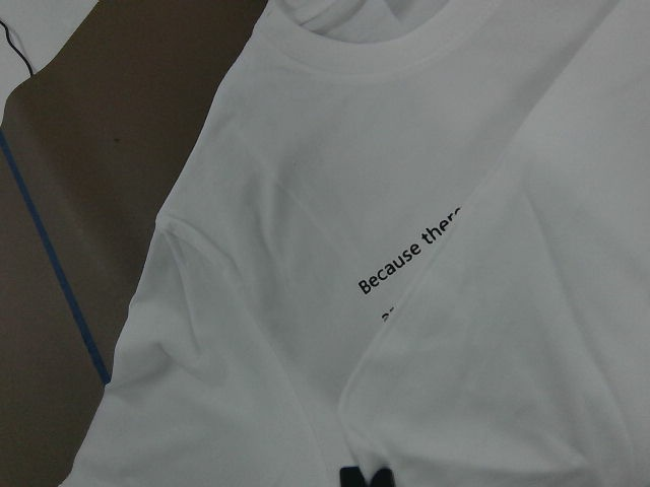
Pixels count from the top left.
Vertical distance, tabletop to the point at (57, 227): 0 mm
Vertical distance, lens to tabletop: 278 mm
